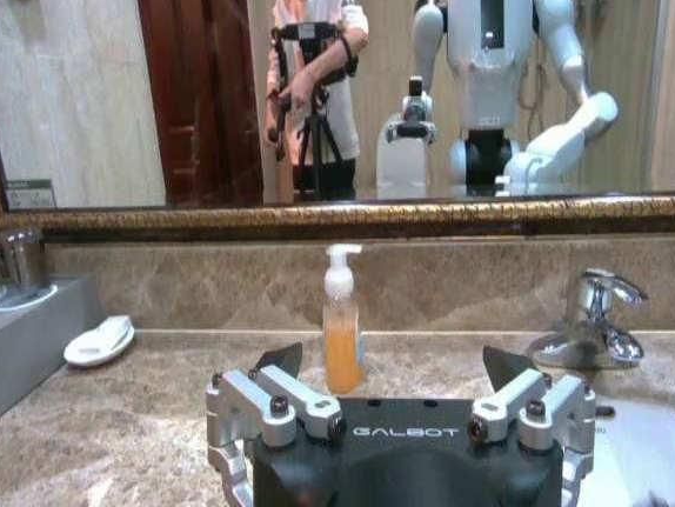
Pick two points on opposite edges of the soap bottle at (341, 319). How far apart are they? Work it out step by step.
Physical span ≈ 4.5 cm
Edges: (323, 319), (356, 319)
Span in pixels = 356 − 323 = 33 px
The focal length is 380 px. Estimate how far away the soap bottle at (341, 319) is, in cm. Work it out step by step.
Distance = focal length × physical span ÷ span in pixels = 380 × 4.5 ÷ 33 = 51.8 cm
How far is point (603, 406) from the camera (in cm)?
50.4
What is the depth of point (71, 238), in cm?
65.8
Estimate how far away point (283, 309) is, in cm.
64.3
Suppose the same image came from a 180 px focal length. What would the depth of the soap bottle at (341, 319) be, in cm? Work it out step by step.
Distance = focal length × physical span ÷ span in pixels = 180 × 4.5 ÷ 33 = 24.5 cm
